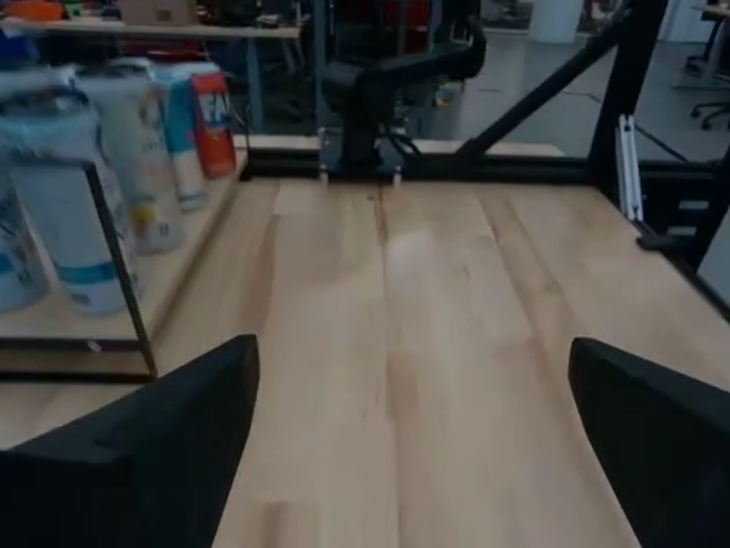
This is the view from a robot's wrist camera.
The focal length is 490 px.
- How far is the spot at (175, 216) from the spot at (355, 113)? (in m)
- 0.334 metres
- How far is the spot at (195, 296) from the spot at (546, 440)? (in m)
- 0.341 metres
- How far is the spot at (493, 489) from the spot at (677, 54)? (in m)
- 6.219 metres
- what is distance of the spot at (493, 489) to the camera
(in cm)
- 31.5 centimetres
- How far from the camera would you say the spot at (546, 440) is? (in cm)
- 34.8 centimetres
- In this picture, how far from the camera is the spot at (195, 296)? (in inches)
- 19.1 inches
